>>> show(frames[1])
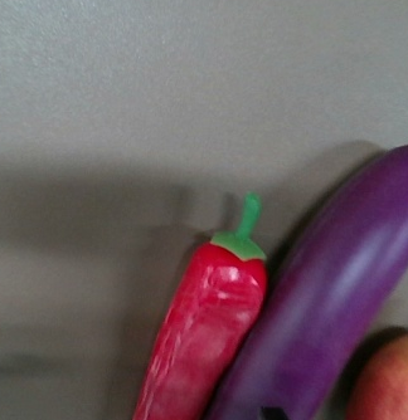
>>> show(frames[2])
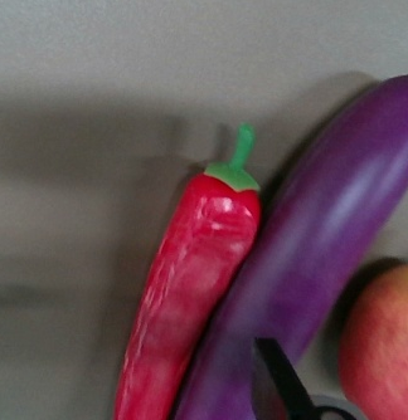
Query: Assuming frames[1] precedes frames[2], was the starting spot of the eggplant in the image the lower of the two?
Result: yes
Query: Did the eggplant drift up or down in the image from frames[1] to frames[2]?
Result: up
